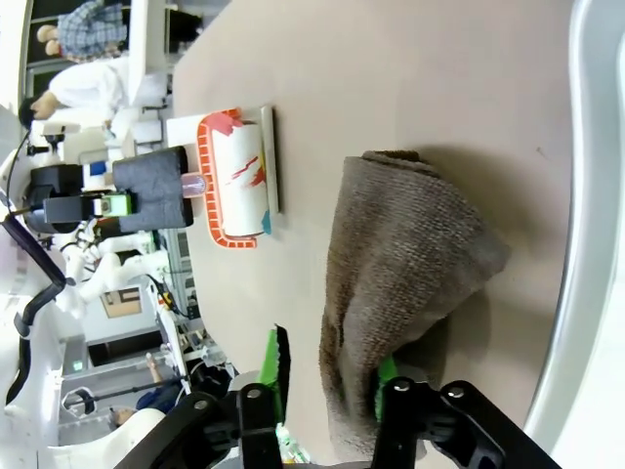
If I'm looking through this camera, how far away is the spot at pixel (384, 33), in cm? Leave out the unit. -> 19.6
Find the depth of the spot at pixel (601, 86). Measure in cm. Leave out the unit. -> 9.0
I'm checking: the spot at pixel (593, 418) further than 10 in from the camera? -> No
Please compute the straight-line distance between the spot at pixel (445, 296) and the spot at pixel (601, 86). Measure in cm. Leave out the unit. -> 10.2
